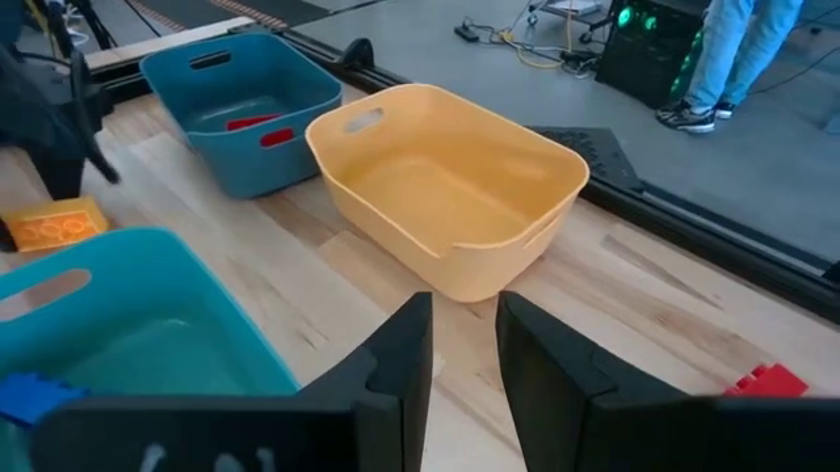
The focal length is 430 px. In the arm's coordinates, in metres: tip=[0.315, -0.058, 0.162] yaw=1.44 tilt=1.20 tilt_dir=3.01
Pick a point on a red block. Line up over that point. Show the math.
Red block: pixel (771, 380)
Where the gripper would land: below the image
Offset right in the image ≈ 0.196 m
Offset up in the image ≈ 0.064 m
Image right, in the arm's axes = (cos(yaw), sin(yaw)) = (cos(1.44), sin(1.44)) = (0.130, 0.991)
Image up, in the arm's axes = (-sin(yaw), cos(yaw)) = (-0.991, 0.130)
Move = offset right × image right + offset up × image up = 0.196 × (0.130, 0.991) + 0.064 × (-0.991, 0.130) = (-0.038, 0.203) m
Target = tip + move = (0.315, -0.058) + (-0.038, 0.203) = (0.277, 0.145) m
Distance to move = √((-0.038)² + 0.203²) = 0.207 m
Lined up before the move (within 0.02 m)? 0.207 ≥ 0.02, so no
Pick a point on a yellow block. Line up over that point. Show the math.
Yellow block: pixel (57, 223)
Where the gripper would land: below the image
Offset right in the image ≈ -0.316 m
Offset up in the image ≈ 0.199 m
Image right, in the arm's axes = (cos(yaw), sin(yaw)) = (cos(1.44), sin(1.44)) = (0.130, 0.991)
Image up, in the arm's axes = (-sin(yaw), cos(yaw)) = (-0.991, 0.130)
Move = offset right × image right + offset up × image up = -0.316 × (0.130, 0.991) + 0.199 × (-0.991, 0.130) = (-0.238, -0.287) m
Target = tip + move = (0.315, -0.058) + (-0.238, -0.287) = (0.077, -0.345) m
Distance to move = √((-0.238)² + (-0.287)²) = 0.373 m
Lined up before the move (within 0.02 m)? 0.373 ≥ 0.02, so no
